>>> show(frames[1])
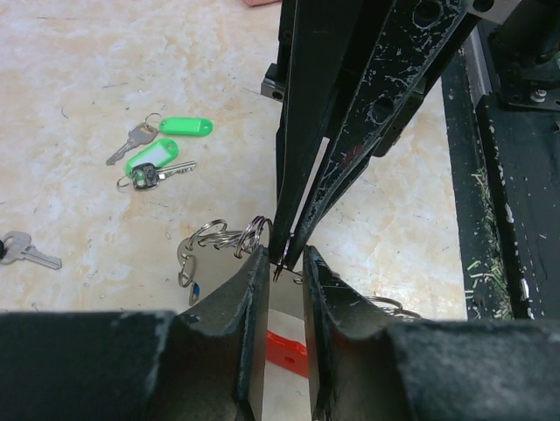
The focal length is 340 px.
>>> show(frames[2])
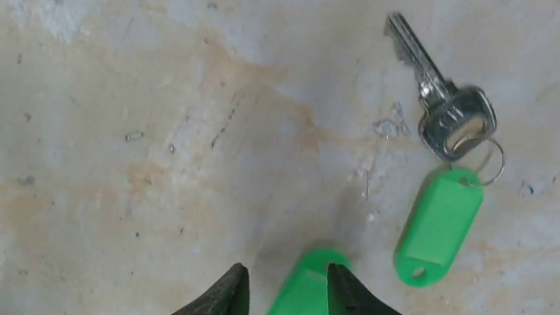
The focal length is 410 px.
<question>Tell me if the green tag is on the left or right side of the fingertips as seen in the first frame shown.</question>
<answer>Left.</answer>
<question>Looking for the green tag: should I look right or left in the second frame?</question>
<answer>Right.</answer>
